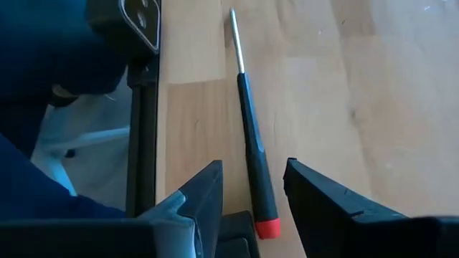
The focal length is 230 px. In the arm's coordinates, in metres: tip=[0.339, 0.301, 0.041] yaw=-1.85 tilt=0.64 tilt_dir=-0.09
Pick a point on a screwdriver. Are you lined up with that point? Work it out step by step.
Screwdriver: pixel (252, 154)
Going straight down, the gripper lands at: (259, 175)
Gap right in the picture ≈ -0.004 m
Gap up in the picture ≈ 0.013 m
Picture right, in the arm's axes = (cos(yaw), sin(yaw)) = (cos(-1.85), sin(-1.85)) = (-0.276, -0.961)
Picture up, in the arm's axes = (-sin(yaw), cos(yaw)) = (0.961, -0.276)
Move = gap right · picture right + gap up · picture up = -0.004 · (-0.276, -0.961) + 0.013 · (0.961, -0.276) = (0.014, 0.000) m
Goal = tip + move = (0.339, 0.301) + (0.014, 0.000) = (0.353, 0.301) m
Distance to move = √(0.014² + 0.000²) = 0.014 m
Lined up (within 0.02 m)? 0.014 < 0.02, so yes
